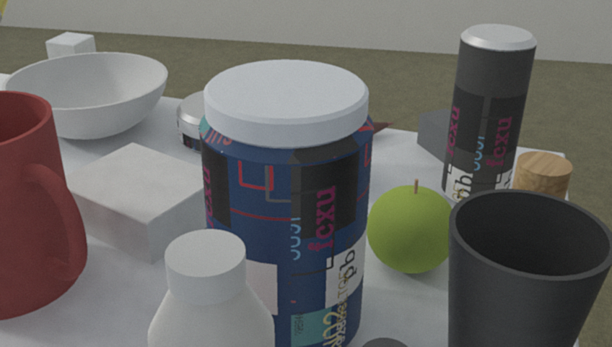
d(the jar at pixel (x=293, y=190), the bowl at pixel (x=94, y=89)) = 17.4 inches.
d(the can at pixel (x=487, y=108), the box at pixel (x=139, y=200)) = 10.0 inches.
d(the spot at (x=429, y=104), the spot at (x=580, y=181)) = 28.3 inches.
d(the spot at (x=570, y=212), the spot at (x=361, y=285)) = 4.6 inches.
